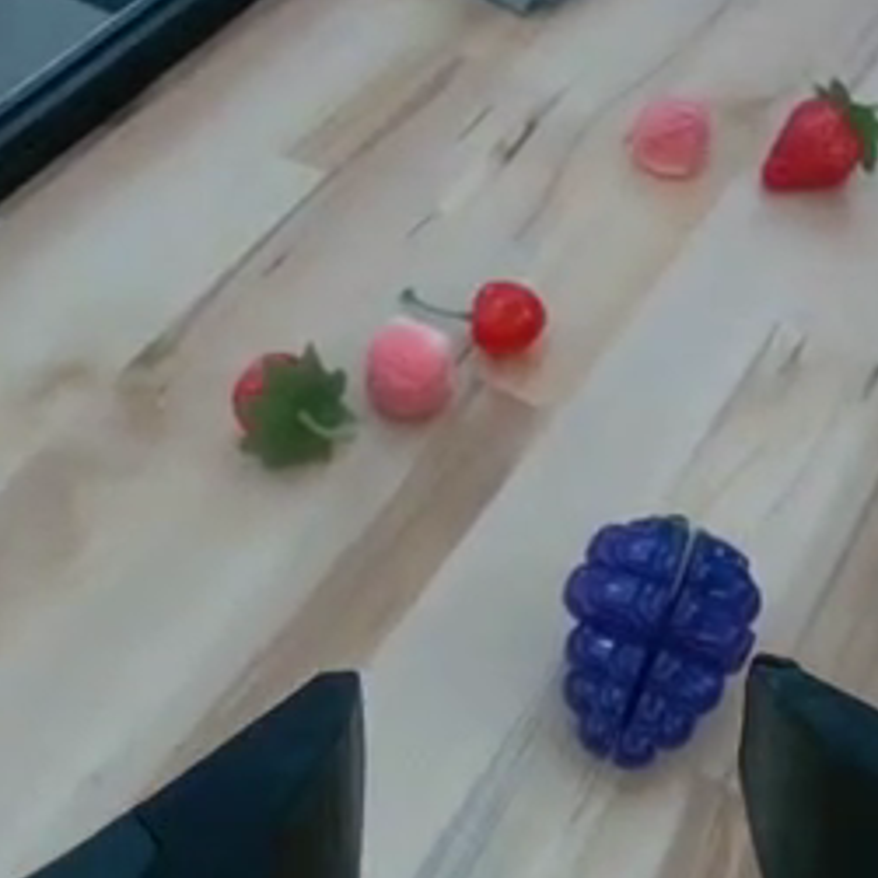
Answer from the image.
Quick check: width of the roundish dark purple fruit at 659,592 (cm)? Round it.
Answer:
I'd put it at 5 cm.
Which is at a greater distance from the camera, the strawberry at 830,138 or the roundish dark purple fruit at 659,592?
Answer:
The strawberry is further away.
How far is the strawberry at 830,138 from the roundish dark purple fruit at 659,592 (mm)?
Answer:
roughly 220 mm
